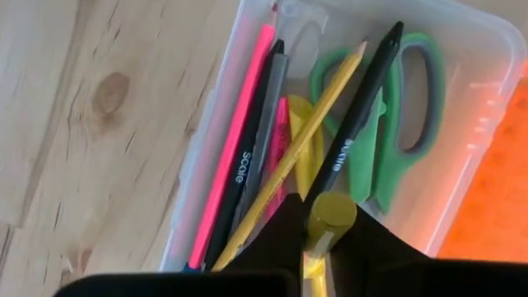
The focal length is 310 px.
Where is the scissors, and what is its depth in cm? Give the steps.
Location: (379, 161)
Opposite edges: (366, 200), (438, 48)
Apparent size = sqrt((438 - 366)^2 + (200 - 48)^2) = 168 px
True size: about 9.0 cm
Depth = focal length * true size / apparent size = 310 * 9.0 / 168 = 16.6 cm
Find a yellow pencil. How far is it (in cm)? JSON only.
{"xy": [346, 70], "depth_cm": 16.1}
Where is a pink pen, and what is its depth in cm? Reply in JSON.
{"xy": [268, 29], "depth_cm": 16.4}
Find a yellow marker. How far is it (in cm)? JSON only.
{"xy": [310, 160], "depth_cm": 17.0}
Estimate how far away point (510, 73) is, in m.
0.147
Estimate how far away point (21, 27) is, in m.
0.170
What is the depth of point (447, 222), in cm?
15.5
